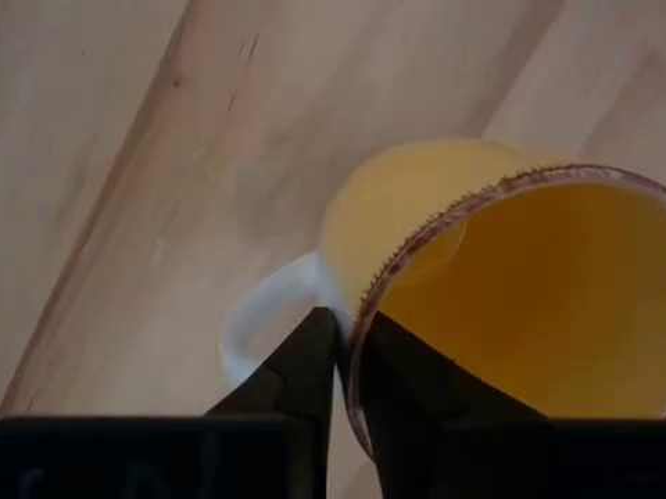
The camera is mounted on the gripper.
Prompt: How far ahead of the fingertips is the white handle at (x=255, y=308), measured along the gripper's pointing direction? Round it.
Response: 4 inches ahead.

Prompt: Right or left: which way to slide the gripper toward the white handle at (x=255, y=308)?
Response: Looks like left.

